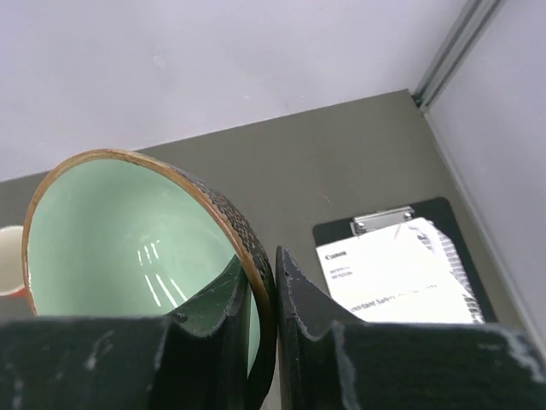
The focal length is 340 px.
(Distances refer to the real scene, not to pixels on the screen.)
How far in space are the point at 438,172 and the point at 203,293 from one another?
533 mm

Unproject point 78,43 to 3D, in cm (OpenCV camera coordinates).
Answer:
(-20.8, -17.5, 35.4)

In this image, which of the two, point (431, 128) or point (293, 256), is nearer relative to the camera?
point (293, 256)

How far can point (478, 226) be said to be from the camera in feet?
1.726

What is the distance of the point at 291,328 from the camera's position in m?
0.067

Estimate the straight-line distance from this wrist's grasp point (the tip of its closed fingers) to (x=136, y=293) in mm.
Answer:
84

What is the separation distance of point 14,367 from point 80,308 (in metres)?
0.161

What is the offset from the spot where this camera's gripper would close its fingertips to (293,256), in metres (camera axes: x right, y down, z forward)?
(0.034, 0.051, 0.341)

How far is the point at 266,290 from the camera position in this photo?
0.359 feet

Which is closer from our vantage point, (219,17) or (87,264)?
(87,264)

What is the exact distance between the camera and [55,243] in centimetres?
15.7

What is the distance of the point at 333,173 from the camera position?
53.6 centimetres

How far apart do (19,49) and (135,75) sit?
11.5 centimetres

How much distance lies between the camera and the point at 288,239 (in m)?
0.499

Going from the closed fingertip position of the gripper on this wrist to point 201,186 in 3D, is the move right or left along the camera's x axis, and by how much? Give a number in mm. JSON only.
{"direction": "left", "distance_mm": 23}

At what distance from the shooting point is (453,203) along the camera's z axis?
517 millimetres

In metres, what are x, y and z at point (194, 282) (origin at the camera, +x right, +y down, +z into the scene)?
(-0.042, 0.040, 0.181)

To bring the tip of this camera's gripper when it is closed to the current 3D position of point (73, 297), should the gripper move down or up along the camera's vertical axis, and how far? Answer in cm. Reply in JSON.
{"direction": "down", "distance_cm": 2.5}

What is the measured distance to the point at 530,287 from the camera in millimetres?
477

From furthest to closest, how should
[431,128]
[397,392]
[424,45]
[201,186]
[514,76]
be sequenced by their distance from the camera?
1. [431,128]
2. [424,45]
3. [514,76]
4. [201,186]
5. [397,392]

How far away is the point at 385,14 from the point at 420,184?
9.85 inches

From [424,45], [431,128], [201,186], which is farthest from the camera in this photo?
[431,128]

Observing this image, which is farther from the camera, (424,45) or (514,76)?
(424,45)

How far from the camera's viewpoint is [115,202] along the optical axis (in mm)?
162

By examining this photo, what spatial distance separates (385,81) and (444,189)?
0.670ft

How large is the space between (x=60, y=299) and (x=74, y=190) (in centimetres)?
5.7

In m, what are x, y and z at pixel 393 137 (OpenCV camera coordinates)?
(0.202, -0.118, 0.558)
